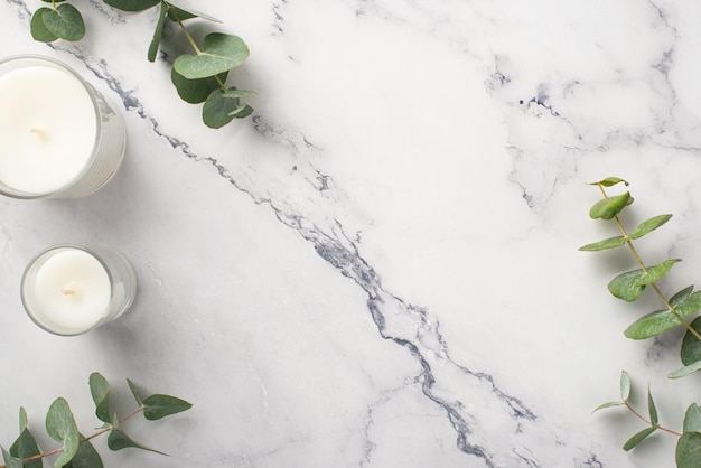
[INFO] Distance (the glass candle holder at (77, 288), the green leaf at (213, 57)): 15.9 centimeters
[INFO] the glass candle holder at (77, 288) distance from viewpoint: 68.7 centimeters
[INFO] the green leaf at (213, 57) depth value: 68.0 centimeters
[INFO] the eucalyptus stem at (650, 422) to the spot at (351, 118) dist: 26.0 centimeters
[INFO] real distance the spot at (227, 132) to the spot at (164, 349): 14.1 centimeters
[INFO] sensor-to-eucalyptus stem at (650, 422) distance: 70.2 centimeters
